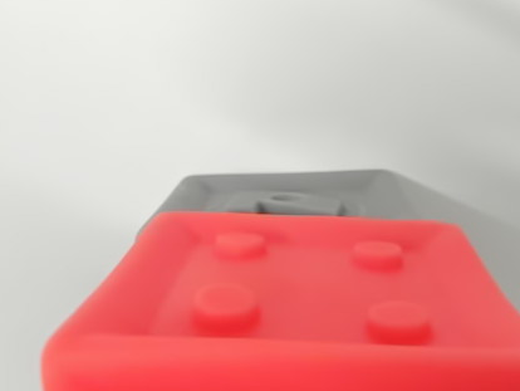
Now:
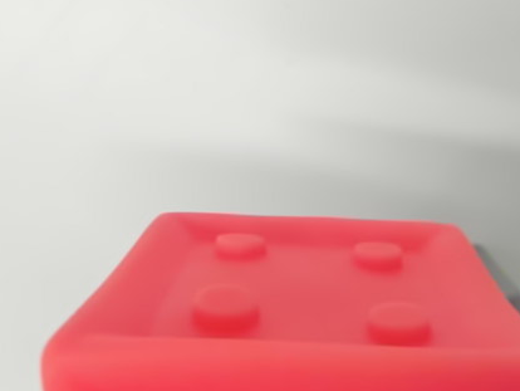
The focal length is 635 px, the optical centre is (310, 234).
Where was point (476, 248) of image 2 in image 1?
[386, 175]
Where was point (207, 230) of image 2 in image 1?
moved
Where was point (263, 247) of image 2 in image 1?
moved
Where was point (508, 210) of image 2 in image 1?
[449, 128]
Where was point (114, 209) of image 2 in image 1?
out of view
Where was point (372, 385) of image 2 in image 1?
moved
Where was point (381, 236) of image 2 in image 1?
moved
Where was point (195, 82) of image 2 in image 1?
out of view
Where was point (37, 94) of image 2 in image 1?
out of view
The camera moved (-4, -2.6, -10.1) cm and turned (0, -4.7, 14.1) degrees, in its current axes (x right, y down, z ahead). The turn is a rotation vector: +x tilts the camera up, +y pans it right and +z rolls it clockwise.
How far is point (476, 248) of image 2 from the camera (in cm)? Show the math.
Same point in image 1: (386, 175)
Lens distortion: small
Corrected for the turn = (386, 175) rotated by (0, 4.7, -14.1) degrees = (422, 151)
Parallax in y = 151 − 248 = -97 px
Pixels from centre = 151 − 234 = -83 px
Depth = (focal length × move down − pixels from centre × move ahead) ÷ parallax = (635 × (-2.6) − (-83) × (-10.1)) ÷ (-97) = (-1651 − 838.3) ÷ (-97) = -2489.3 ÷ (-97) = 25.7 cm
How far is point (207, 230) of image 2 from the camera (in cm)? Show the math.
Same point in image 1: it moved, so can't triangulate
Depth by eye ≈ 9.9 cm
